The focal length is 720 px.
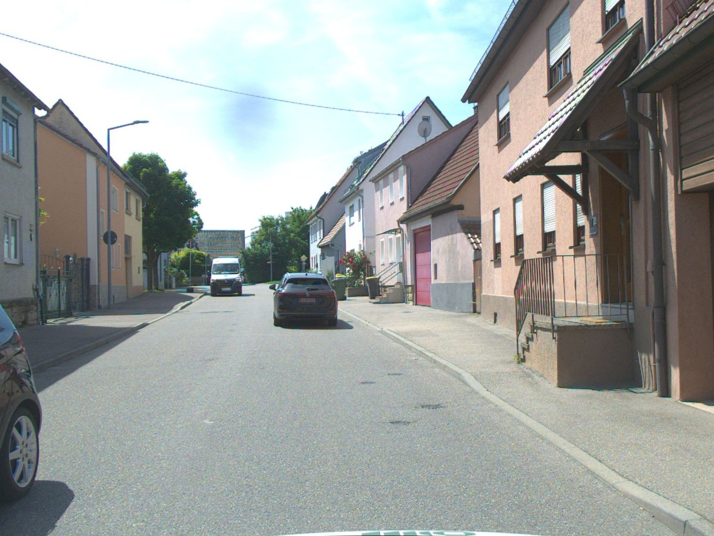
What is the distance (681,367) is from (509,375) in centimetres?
238

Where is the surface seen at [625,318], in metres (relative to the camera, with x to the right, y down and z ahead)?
(3.44, 0.61, 9.12)

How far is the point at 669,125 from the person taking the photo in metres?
7.99

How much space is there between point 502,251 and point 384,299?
13.8 meters

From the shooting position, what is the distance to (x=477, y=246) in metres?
22.5

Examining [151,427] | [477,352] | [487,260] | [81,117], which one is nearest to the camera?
[151,427]

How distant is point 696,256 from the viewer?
747 cm

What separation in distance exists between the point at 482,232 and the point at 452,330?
4.37 metres

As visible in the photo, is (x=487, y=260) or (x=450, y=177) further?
(x=450, y=177)

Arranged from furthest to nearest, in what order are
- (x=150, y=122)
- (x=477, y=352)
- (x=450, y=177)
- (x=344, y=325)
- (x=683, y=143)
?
1. (x=150, y=122)
2. (x=450, y=177)
3. (x=344, y=325)
4. (x=477, y=352)
5. (x=683, y=143)

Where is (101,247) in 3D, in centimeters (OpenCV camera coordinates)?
(-1084, -84, 3091)

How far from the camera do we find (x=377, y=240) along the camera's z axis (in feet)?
121

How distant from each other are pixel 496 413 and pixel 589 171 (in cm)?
452

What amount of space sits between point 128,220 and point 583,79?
32785mm

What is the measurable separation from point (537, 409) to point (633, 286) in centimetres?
253

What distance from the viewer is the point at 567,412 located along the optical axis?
7.25 metres

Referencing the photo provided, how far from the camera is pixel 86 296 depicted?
29505 millimetres

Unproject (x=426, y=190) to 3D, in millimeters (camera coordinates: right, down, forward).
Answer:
(2923, -3085, 30003)

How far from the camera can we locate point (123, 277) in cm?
3725

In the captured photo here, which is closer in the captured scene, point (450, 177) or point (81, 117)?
point (450, 177)

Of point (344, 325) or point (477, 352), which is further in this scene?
point (344, 325)

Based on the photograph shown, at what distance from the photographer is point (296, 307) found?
63.5 feet

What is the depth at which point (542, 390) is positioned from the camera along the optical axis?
28.4ft
